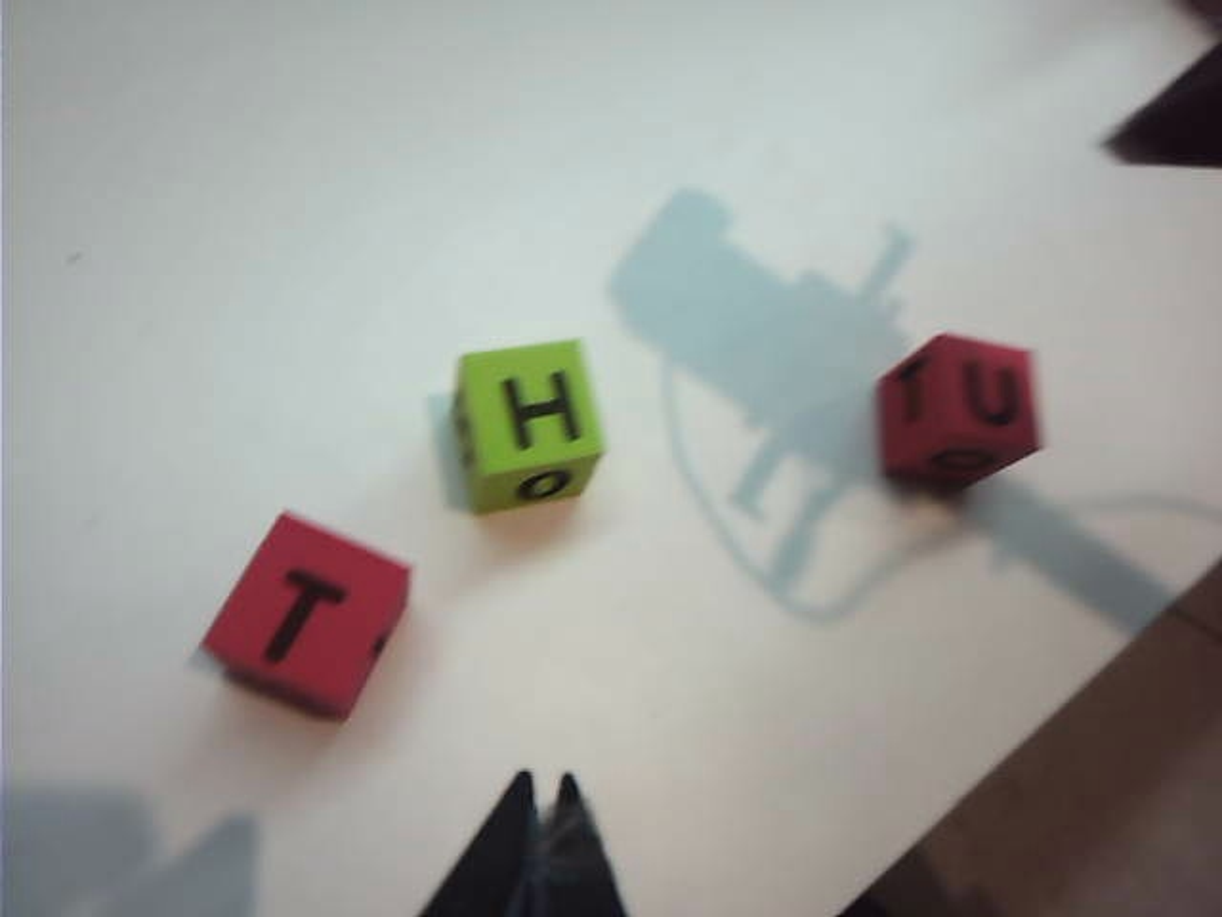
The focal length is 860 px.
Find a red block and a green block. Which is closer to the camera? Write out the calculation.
Red block: at (957, 405), depth ≈ 38.8 cm
Green block: at (527, 430), depth ≈ 33.8 cm
Comparison: 33.8 < 38.8
Answer: green block
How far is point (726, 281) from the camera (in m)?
0.449
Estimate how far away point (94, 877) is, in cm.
29.4
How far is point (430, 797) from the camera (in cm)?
32.9
